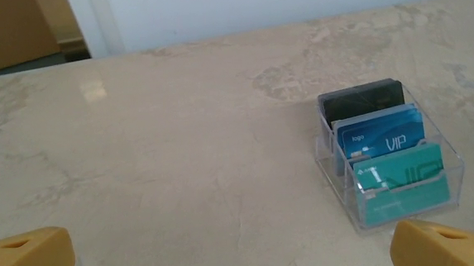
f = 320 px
After a quarter turn to the left, which edge would the blue credit card at (380, 133) be closer to, the bottom or top?
top

Relative to the blue credit card at (380, 133), is a leftward gripper move in the camera view a move toward or away from it?
away from

